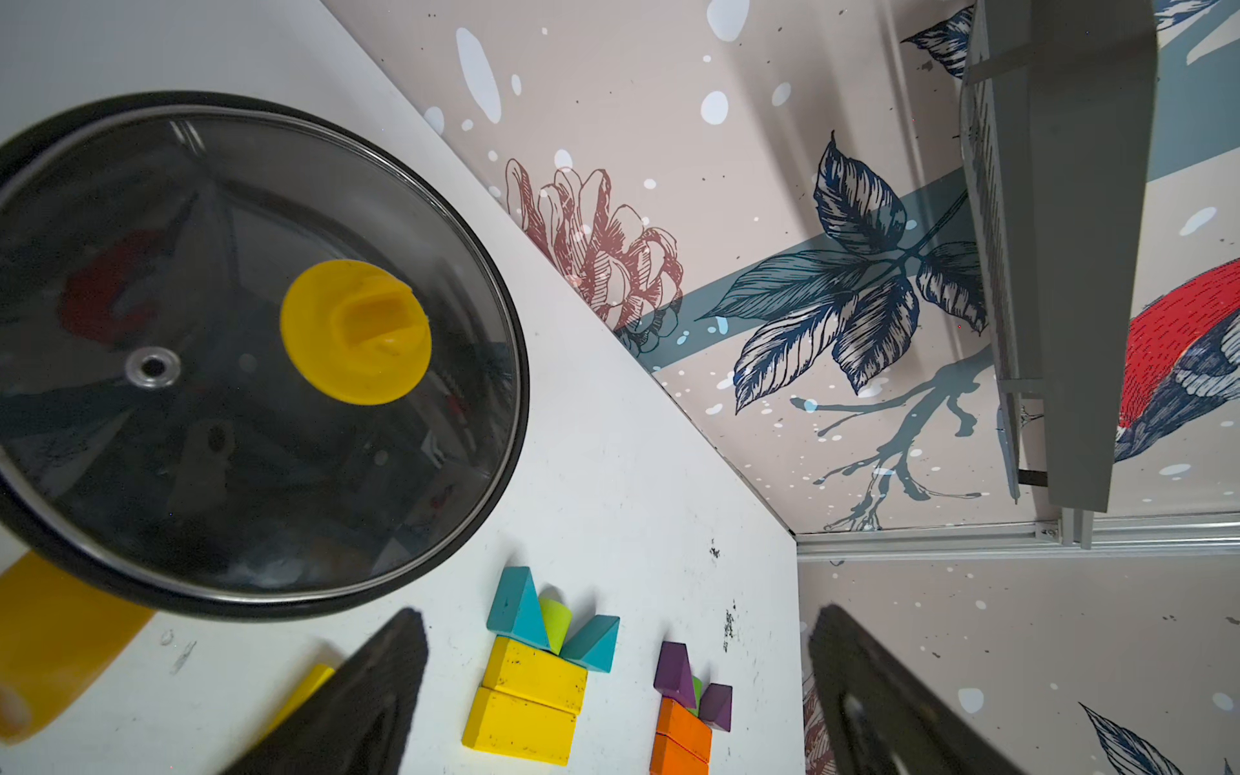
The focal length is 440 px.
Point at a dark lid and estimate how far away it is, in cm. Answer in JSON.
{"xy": [200, 482], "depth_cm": 11.9}
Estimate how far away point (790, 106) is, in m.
0.349
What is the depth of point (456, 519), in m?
0.180
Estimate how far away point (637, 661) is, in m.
0.428
